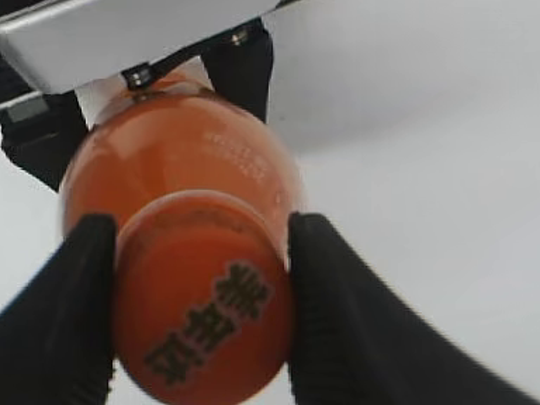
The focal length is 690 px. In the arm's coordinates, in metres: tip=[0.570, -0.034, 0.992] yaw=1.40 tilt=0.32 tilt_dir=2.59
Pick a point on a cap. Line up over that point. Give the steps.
Cap: at (201, 319)
Spot straight below the gripper: (205, 264)
Error right in the picture ≈ -0.004 m
Error up in the picture ≈ -0.002 m
Picture right, in the arm's axes = (cos(yaw), sin(yaw)) = (cos(1.40), sin(1.40)) = (0.170, 0.985)
Picture up, in the arm's axes = (-sin(yaw), cos(yaw)) = (-0.985, 0.170)
Move = error right × picture right + error up × picture up = -0.004 × (0.170, 0.985) + (-0.002) × (-0.985, 0.170) = (0.001, -0.004) m
New position = tip + move = (0.570, -0.034) + (0.001, -0.004) = (0.571, -0.038) m
Length of the move = √(0.001² + (-0.004)²) = 0.004 m
Lined up before moving (within 0.02 m)? 0.004 < 0.02, so yes
